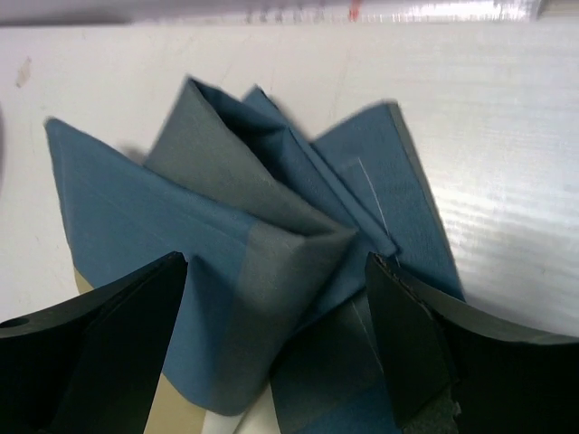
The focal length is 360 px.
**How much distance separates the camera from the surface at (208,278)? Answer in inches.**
5.8 inches

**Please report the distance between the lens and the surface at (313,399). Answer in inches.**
6.1 inches

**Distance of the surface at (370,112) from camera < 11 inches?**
yep

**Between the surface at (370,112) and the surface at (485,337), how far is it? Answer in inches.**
5.0 inches

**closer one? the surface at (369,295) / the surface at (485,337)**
the surface at (485,337)

